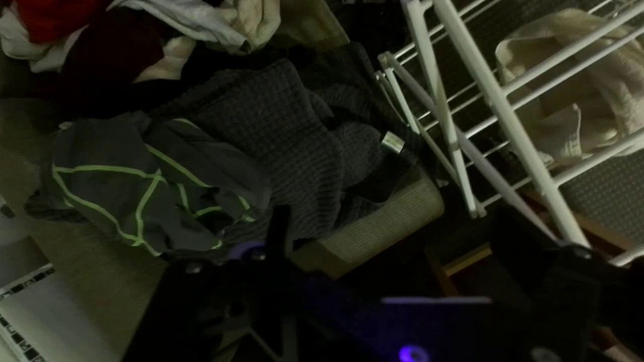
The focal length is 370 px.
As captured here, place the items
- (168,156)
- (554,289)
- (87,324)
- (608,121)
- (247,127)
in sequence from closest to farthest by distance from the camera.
(554,289) → (168,156) → (247,127) → (608,121) → (87,324)

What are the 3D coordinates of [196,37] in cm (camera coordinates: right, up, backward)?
(-22.6, 25.5, -65.2)

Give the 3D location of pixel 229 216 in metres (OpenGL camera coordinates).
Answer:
(-0.140, -0.051, -0.543)

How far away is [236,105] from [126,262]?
1.360 ft

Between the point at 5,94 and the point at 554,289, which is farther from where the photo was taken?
the point at 5,94

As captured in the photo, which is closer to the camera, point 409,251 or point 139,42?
point 139,42

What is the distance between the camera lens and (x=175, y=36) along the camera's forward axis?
66.0 centimetres

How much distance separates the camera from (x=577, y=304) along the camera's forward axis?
8.7 centimetres

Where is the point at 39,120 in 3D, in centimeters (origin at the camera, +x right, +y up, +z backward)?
(-56.4, 12.1, -73.2)

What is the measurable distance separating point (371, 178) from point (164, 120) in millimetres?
421

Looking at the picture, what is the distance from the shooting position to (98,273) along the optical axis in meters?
0.722

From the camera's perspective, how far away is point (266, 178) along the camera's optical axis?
534 mm

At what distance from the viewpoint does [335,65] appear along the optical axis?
2.845 ft

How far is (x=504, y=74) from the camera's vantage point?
830 millimetres

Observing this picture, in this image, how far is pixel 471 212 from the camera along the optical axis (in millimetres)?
717

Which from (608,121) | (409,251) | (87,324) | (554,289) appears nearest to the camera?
(554,289)

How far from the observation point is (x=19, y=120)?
0.710 meters

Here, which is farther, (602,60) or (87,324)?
(87,324)

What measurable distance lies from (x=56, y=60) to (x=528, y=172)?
2.798 ft

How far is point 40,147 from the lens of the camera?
70.8 centimetres

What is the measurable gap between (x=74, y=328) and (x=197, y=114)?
525 millimetres

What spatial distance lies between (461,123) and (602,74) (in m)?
0.678

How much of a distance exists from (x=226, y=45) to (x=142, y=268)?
469 mm
